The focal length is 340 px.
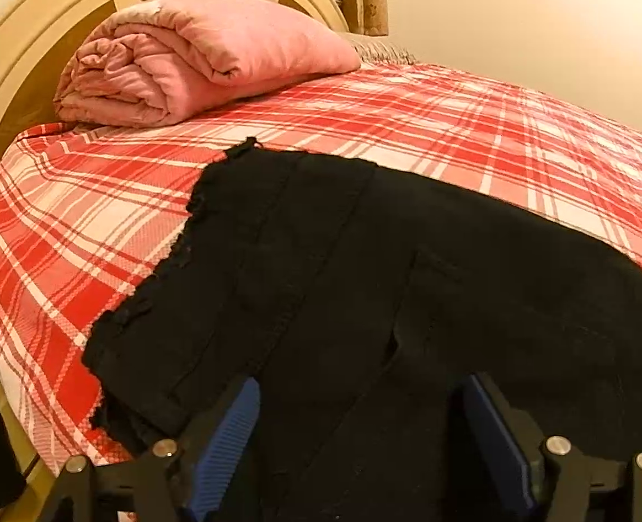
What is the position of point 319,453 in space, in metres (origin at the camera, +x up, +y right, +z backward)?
(-0.056, -0.002, -0.087)

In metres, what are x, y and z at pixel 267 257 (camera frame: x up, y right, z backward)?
(0.001, -0.019, -0.120)

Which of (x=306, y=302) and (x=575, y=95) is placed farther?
(x=575, y=95)

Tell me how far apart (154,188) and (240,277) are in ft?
0.588

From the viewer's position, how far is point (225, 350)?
0.103 meters

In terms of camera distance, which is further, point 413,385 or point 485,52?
point 485,52

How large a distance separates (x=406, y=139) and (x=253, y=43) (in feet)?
0.863

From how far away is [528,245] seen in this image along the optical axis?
122 mm

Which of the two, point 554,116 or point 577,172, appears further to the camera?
point 554,116

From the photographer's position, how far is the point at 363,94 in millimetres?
503

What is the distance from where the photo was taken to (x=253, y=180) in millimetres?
137

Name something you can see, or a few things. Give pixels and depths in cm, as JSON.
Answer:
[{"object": "bed", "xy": [534, 148], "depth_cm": 33.6}]

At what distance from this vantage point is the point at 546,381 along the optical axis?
3.67 inches

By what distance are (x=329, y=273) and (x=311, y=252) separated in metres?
0.010

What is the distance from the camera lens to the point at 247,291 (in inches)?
4.49

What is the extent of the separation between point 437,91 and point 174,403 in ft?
2.199

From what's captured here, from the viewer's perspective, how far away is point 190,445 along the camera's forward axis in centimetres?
6.7

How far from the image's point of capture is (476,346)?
103 millimetres
